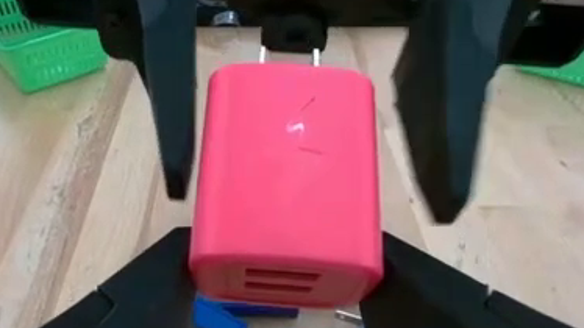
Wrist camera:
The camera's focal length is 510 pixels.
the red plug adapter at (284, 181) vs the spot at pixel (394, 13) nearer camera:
The red plug adapter at (284, 181)
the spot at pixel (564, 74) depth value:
529mm
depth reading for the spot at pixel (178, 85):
98mm
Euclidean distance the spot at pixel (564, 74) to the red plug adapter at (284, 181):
528mm
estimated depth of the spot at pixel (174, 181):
91mm
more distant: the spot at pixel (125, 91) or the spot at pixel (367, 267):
The spot at pixel (125, 91)
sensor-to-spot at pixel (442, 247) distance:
349mm
